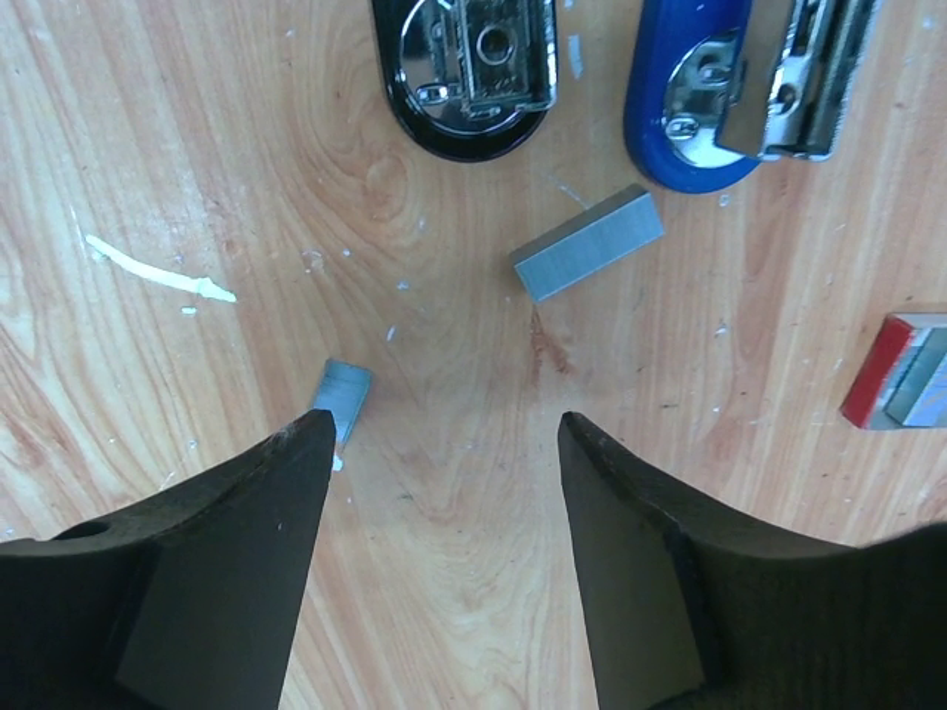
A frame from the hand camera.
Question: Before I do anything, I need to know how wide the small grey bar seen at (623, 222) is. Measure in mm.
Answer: Close to 14 millimeters.

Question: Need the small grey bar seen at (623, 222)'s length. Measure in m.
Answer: Estimated 0.036 meters.

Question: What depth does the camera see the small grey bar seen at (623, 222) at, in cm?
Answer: Estimated at 13.8 centimeters.

